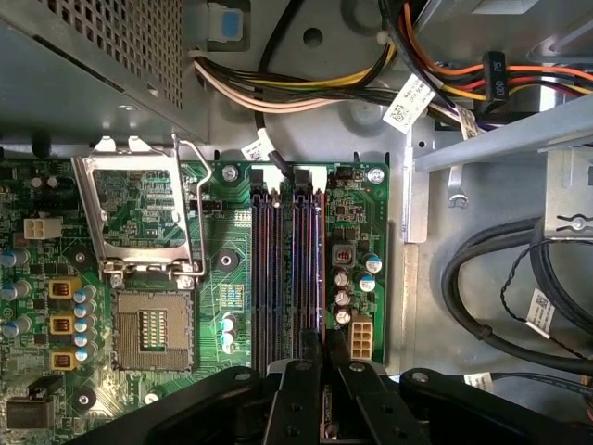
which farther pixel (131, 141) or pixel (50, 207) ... pixel (50, 207)
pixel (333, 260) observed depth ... 0.18 metres
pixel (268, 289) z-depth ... 0.17 metres
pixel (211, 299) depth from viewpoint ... 0.19 metres
